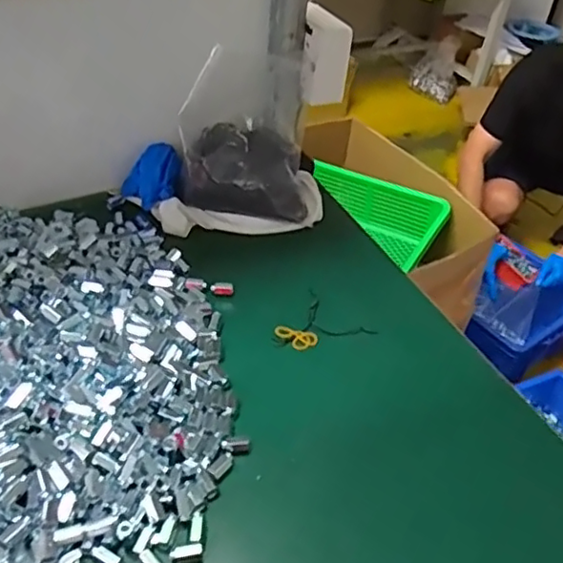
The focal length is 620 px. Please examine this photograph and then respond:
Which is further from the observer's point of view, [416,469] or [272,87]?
[272,87]

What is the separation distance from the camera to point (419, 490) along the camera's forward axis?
49.1 centimetres

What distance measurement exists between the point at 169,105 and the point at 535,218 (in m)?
1.705

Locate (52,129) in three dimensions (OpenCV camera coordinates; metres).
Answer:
(-0.241, -0.160, 0.649)

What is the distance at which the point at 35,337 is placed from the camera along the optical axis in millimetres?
504

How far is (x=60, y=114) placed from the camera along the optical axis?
2.097 feet

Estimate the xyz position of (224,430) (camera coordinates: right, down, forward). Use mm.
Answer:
(-45, 119, 488)

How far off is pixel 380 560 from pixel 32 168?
527mm

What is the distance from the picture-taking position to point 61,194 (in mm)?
713

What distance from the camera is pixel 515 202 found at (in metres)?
1.687

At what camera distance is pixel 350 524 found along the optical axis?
18.97 inches

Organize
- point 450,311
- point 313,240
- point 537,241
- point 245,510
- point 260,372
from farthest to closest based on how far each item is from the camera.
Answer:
point 537,241 → point 450,311 → point 313,240 → point 260,372 → point 245,510

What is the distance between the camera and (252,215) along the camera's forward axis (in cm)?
69.5

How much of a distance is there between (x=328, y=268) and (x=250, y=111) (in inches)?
8.57

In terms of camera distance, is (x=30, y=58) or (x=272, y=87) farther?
(x=272, y=87)

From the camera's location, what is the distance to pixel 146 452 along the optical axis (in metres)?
0.458

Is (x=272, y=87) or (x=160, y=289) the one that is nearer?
(x=160, y=289)

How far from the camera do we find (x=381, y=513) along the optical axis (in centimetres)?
48.8

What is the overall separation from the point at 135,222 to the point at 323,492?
361mm

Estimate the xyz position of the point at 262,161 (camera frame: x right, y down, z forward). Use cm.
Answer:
(-2.1, -13.3, 68.7)

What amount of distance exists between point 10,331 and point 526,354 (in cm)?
129.4

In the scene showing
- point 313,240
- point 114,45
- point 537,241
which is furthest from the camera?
point 537,241

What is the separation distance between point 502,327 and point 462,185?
400 millimetres
